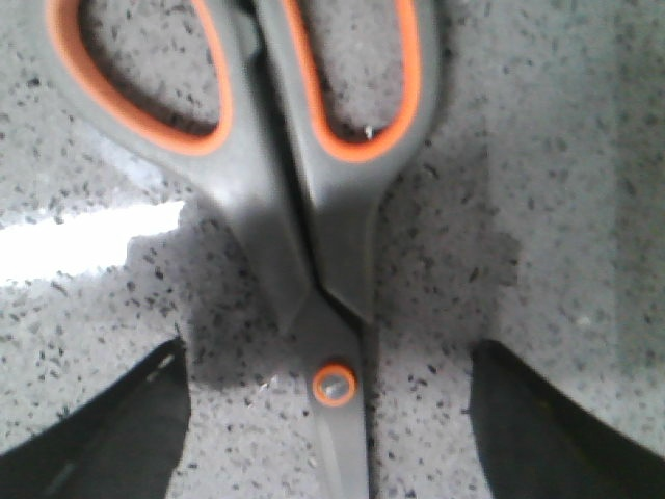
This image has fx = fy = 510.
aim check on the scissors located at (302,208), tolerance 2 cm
No
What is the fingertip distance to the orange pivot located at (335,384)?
The orange pivot located at (335,384) sits 7 mm from the gripper's fingertips.
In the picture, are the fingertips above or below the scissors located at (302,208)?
The fingertips appear below the scissors located at (302,208) in the picture.
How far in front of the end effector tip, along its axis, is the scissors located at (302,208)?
The gripper's remaining advance to be level with the scissors located at (302,208) is 12 mm.
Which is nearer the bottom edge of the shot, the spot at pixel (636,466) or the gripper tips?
The spot at pixel (636,466) is closer to the bottom edge than the gripper tips.
